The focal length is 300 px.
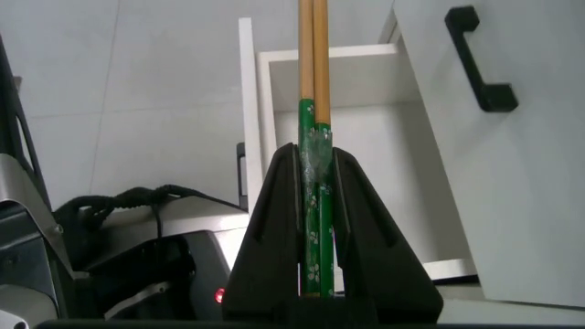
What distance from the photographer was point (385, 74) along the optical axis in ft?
1.512

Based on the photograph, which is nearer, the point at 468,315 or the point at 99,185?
the point at 468,315

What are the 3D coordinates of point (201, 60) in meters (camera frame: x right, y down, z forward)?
(-0.319, -0.362, 1.063)

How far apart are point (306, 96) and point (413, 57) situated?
292mm

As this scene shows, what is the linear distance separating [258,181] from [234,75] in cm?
80.1

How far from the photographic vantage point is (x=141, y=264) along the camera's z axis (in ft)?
2.028

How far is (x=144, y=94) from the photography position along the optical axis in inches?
40.51

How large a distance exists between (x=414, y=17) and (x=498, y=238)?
25.7 cm

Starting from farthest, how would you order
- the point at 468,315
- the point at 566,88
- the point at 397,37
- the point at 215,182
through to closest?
the point at 215,182
the point at 397,37
the point at 468,315
the point at 566,88

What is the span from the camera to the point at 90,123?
3.283ft

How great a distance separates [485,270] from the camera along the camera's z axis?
0.886ft

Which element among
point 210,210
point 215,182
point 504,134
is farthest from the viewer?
point 215,182

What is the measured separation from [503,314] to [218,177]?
776 mm

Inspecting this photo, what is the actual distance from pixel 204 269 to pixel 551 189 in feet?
1.906

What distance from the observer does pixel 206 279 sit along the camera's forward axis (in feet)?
1.987

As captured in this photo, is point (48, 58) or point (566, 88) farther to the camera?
point (48, 58)

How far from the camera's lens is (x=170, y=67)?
3.483 feet

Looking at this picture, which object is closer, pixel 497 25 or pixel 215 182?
pixel 497 25

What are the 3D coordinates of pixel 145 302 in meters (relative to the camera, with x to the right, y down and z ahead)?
(-0.297, 0.286, 0.608)

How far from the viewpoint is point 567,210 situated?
7.41 inches

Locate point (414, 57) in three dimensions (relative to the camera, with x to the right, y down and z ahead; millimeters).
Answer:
(148, -127, 359)

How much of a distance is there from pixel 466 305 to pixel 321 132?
0.947 feet

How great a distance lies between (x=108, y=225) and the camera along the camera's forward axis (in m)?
0.633
